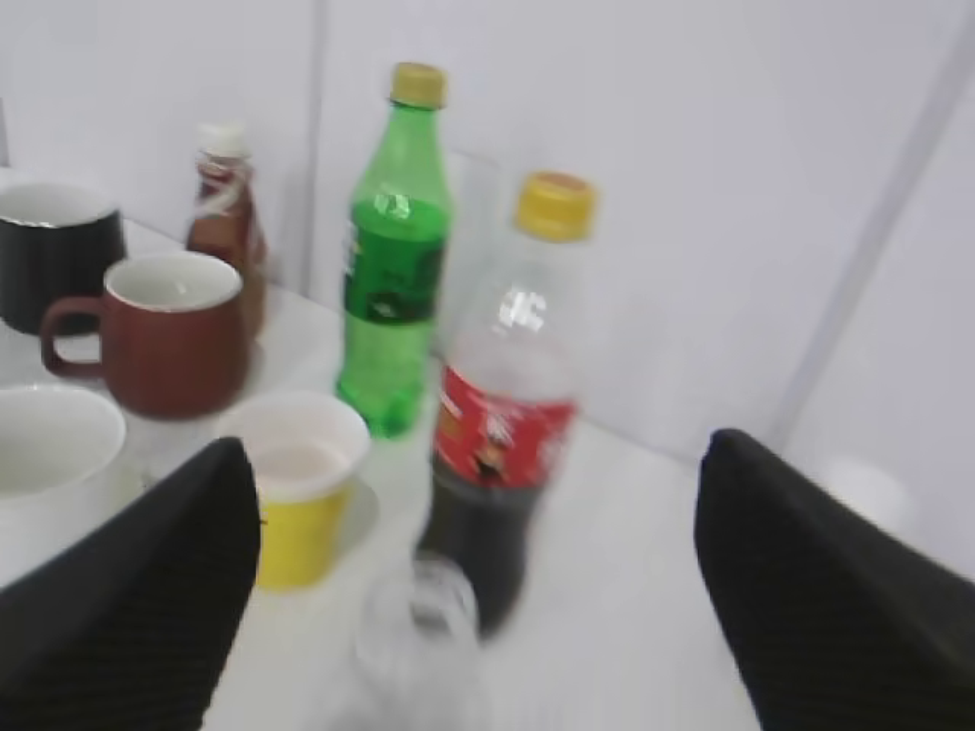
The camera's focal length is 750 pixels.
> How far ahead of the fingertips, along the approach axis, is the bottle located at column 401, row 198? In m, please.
0.314 metres from the fingertips.
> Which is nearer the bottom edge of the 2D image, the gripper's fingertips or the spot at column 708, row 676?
The spot at column 708, row 676 is nearer the bottom of the 2D image than the gripper's fingertips.
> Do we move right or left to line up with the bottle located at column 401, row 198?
Left, I think.
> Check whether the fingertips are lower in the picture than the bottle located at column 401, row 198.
Yes.
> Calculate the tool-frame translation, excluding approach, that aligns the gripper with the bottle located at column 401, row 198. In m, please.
Shift 0.040 metres left and 0.029 metres down.
